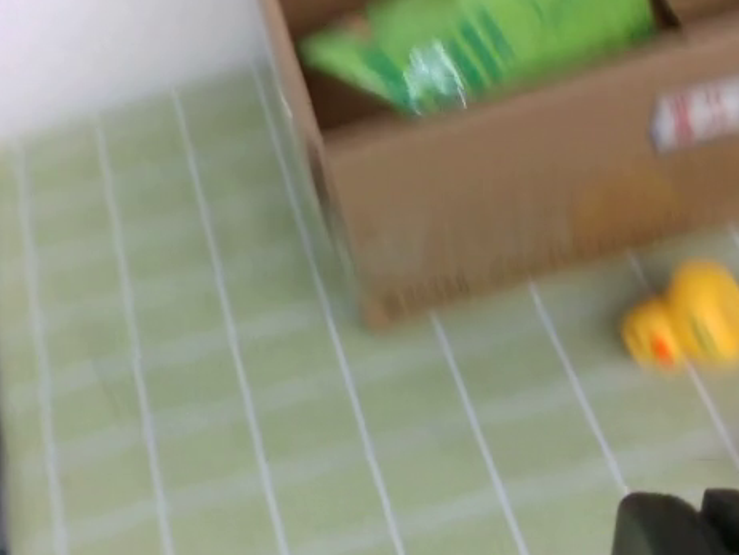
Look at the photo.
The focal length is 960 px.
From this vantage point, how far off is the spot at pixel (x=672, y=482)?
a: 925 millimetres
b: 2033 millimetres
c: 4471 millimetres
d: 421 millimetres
d
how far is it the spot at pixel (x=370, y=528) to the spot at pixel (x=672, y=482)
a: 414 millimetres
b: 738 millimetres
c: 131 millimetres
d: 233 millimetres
c
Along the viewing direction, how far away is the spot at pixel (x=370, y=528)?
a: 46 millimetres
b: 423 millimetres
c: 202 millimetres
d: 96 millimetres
b
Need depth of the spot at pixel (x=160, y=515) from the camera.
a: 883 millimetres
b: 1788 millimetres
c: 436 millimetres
c
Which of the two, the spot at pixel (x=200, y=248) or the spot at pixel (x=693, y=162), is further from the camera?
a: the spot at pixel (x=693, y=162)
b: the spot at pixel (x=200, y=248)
b
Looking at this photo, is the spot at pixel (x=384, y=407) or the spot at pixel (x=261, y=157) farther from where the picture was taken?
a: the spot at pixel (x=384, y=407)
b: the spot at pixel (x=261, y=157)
b
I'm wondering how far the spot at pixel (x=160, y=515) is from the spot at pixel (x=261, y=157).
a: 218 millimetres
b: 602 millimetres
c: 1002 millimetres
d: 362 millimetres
a
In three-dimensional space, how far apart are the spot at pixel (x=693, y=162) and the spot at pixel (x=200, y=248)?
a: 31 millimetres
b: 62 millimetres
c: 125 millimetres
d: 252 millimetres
d
